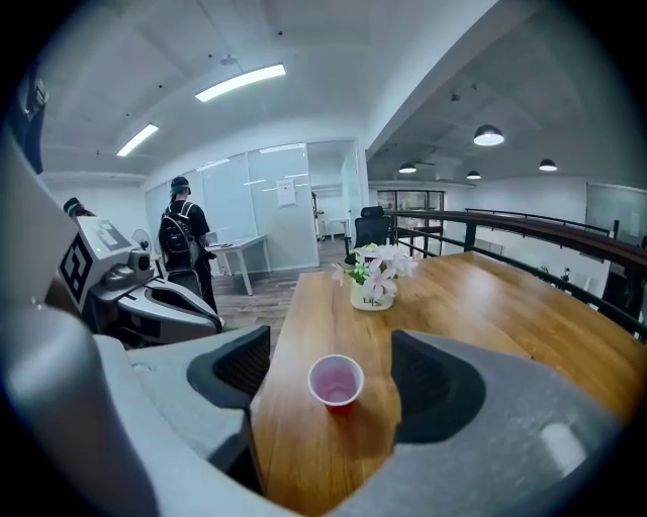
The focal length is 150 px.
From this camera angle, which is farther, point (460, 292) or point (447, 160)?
point (447, 160)

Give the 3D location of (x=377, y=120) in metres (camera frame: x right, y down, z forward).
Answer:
(0.782, -2.028, 1.805)

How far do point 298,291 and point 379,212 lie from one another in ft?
6.426

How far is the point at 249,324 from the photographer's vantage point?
1.515 meters

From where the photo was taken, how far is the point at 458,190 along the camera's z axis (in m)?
4.673

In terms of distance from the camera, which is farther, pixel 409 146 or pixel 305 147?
pixel 409 146

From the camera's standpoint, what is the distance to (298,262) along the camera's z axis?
3082 mm

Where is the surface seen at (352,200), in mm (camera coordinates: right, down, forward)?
(600, -1230, 3325)

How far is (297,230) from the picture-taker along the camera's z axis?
290.5cm

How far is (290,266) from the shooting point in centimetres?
309.8

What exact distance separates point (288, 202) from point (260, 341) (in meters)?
2.943

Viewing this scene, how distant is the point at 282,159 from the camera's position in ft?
8.244

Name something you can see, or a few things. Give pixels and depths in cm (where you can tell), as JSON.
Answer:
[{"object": "backpack", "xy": [187, 242]}, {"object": "red cup", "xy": [336, 382], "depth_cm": 20.0}]

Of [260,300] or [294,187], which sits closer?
[260,300]

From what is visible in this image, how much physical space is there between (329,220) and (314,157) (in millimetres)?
2061

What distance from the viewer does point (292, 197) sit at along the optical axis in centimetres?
272.8

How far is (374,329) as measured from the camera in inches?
13.39

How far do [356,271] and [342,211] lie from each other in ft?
15.122
